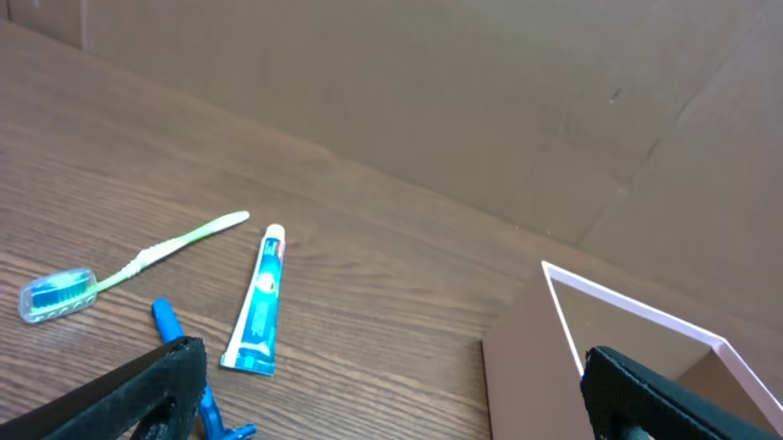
Packing a shelf left to right in the order shown in the photo, does the toothpaste tube seen at column 248, row 356 go in before or after the toothbrush seen at column 58, row 293?
after
Suppose a robot must pull the toothpaste tube seen at column 248, row 356, not push it, so it lines up with the image centre. Which side of the toothpaste tube seen at column 248, row 356 should the gripper hold, left or right?
right
If the gripper's lateral error is its position minus the toothbrush seen at column 58, row 293's, with leftward positive in the camera view, is that error positive or negative?
negative
Looking at a transparency of this image from the side where it reads correctly, is the blue razor seen at column 169, row 329 to the left or right?
left
